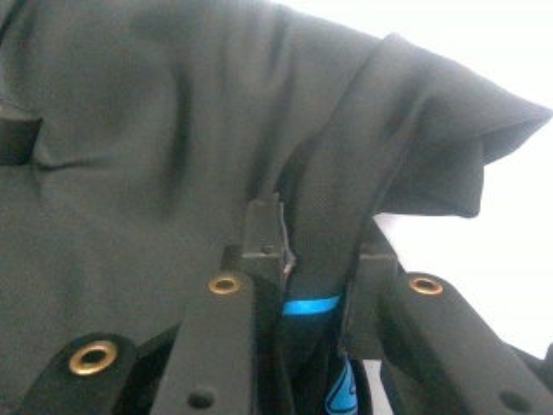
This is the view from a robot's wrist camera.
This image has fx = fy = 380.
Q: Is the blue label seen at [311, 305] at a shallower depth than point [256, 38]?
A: Yes
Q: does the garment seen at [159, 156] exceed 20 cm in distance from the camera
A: No
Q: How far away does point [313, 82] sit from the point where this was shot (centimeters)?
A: 12.6 cm, roughly.
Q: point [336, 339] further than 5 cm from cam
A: Yes
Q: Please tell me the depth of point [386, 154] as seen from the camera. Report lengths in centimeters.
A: The depth is 9.1 cm.
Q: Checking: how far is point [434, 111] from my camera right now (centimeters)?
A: The camera is 9.5 cm from point [434, 111].
